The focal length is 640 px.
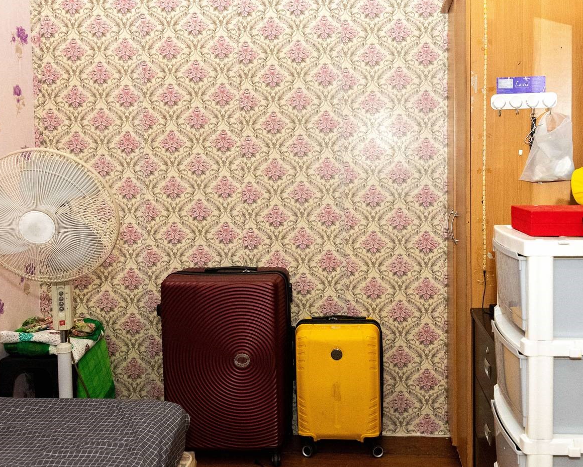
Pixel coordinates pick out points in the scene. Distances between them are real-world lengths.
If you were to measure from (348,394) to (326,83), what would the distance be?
1.42 m

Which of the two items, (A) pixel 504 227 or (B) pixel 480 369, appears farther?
(B) pixel 480 369

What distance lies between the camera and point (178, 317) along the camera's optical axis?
2781mm

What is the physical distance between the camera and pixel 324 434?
2885mm

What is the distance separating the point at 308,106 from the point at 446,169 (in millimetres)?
709

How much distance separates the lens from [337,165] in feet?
10.00

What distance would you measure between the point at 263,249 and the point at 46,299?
1.13 meters

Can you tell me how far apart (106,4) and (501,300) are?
2.28m

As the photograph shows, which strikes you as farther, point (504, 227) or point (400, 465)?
point (400, 465)

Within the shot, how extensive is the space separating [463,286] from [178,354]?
123 cm

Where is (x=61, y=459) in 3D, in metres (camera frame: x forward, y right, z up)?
(1.52, -0.54, -0.53)

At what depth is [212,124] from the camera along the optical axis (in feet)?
10.0

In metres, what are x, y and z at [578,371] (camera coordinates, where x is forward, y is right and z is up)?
(1.58, 0.68, -0.33)

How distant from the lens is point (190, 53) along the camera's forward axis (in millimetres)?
3021

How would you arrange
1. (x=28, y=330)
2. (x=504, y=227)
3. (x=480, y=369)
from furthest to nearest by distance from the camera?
(x=28, y=330), (x=480, y=369), (x=504, y=227)

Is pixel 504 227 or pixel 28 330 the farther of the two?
pixel 28 330

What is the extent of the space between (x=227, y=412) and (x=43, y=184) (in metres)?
1.35

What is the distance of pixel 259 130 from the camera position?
305cm

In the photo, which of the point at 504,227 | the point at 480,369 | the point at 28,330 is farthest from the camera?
the point at 28,330

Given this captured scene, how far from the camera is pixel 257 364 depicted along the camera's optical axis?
9.07 feet

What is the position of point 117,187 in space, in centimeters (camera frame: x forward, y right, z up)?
(311, -85, 23)

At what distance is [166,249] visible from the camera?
3.13 metres

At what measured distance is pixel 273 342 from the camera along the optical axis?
9.07 ft
